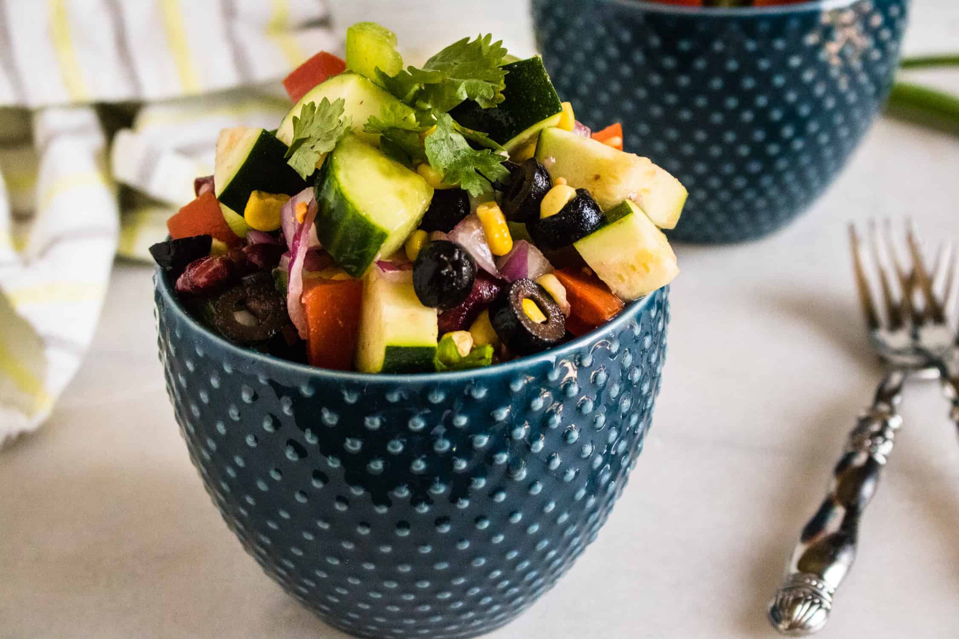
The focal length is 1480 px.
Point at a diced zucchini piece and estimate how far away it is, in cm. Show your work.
Pixel: (613, 174)
Edge pixels: (540, 142), (682, 207)
Apparent span = √((682 - 540)² + (207 - 142)²) = 156 px
Real span ≈ 4.0 cm
Depth = focal length · real span / apparent span = 1480 · 4.0 / 156 = 37.9 cm
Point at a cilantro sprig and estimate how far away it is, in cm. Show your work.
Pixel: (453, 77)
Edge pixels: (388, 90), (504, 63)
Apparent span = √((504 - 388)² + (90 - 63)²) = 119 px
Real span ≈ 3.0 cm
Depth = focal length · real span / apparent span = 1480 · 3.0 / 119 = 37.3 cm
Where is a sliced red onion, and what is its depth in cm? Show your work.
Pixel: (298, 268)
Edge pixels: (300, 335), (310, 195)
Apparent span = √((310 - 300)² + (335 - 195)²) = 140 px
Real span ≈ 3.4 cm
Depth = focal length · real span / apparent span = 1480 · 3.4 / 140 = 35.9 cm
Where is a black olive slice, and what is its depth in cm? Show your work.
Pixel: (522, 322)
Edge pixels: (500, 295), (555, 344)
Apparent span = √((555 - 500)² + (344 - 295)²) = 74 px
Real span ≈ 1.8 cm
Depth = focal length · real span / apparent span = 1480 · 1.8 / 74 = 36.0 cm
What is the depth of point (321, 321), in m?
0.35
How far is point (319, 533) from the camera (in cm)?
36.7
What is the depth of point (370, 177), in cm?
35.2
